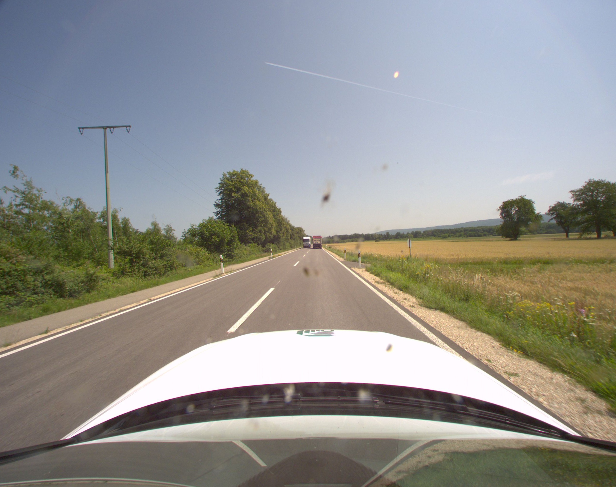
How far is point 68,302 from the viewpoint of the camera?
26.0 ft

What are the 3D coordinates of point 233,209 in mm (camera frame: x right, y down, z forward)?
(-14192, -5830, 41362)

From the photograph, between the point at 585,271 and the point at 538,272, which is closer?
the point at 585,271

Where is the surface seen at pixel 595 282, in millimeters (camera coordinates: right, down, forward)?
(10014, 1402, 8139)

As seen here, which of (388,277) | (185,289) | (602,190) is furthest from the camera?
(602,190)

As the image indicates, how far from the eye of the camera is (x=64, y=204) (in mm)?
28808

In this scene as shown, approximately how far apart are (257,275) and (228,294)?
13.9 feet

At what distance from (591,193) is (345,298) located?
3258 inches

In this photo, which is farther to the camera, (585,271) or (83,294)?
(585,271)

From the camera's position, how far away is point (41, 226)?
24.5 meters

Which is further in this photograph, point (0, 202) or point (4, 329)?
point (0, 202)

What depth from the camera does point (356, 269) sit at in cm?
1358

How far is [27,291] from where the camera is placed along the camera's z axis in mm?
7645

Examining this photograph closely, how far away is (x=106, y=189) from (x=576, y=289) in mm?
37232

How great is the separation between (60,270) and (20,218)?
25.2m

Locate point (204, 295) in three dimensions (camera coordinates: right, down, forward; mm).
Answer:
(-3453, 1697, 7378)

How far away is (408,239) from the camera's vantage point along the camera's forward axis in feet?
49.0

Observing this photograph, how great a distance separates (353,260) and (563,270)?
40.6 feet

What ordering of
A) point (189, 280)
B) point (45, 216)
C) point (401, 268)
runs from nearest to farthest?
point (401, 268), point (189, 280), point (45, 216)

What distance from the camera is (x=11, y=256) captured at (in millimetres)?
7726

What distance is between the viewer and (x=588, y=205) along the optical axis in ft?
179

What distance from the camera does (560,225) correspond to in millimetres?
73868

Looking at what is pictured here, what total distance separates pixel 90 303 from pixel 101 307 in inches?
69.3
